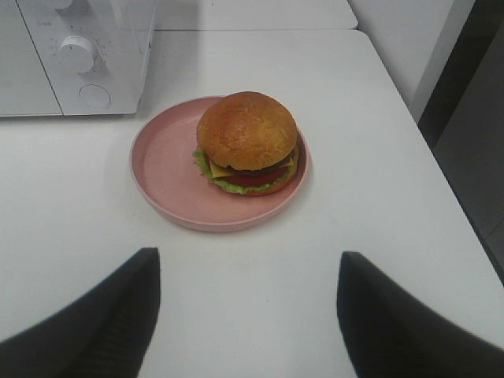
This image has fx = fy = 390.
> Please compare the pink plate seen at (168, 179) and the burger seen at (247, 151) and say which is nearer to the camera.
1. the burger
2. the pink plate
1. the burger
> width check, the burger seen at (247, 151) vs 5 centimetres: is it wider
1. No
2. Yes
2. Yes
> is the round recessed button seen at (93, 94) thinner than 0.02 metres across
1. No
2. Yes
1. No
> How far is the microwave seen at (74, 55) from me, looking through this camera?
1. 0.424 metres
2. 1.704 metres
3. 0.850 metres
1. 0.424 metres
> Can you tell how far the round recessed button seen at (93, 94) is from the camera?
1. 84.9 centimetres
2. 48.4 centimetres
2. 48.4 centimetres
